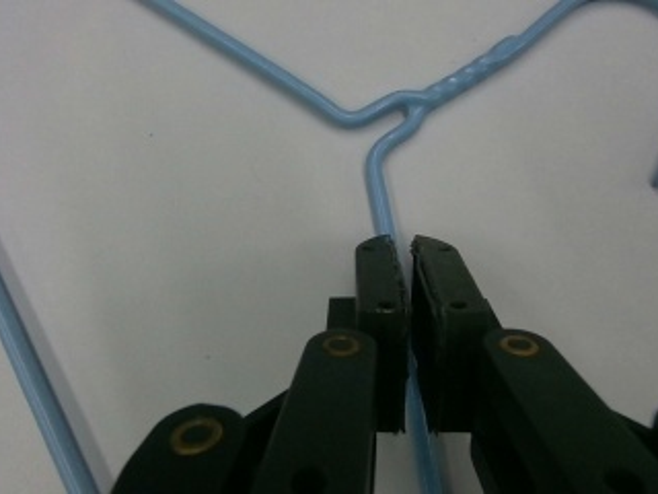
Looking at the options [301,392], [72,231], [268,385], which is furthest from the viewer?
[72,231]

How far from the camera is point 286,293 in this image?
0.109m

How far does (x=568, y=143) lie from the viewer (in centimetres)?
11.1

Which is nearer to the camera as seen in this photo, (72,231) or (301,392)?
(301,392)

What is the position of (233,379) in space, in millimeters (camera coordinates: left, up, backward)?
(22, -31, -105)

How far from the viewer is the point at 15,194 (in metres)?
0.121

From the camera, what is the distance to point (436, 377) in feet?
0.248

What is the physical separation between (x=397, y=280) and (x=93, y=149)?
91 millimetres

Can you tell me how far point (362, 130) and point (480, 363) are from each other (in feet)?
0.227

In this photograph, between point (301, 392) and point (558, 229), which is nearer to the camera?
point (301, 392)

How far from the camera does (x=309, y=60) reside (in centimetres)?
12.2

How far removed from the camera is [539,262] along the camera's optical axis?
0.343 ft

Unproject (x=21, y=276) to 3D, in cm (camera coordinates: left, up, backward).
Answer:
(7.6, -0.7, -11.5)

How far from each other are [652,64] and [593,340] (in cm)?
7.7

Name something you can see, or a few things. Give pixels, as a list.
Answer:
- wire (381, 110)

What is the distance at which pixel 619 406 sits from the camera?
96 millimetres

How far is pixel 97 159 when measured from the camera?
0.397ft
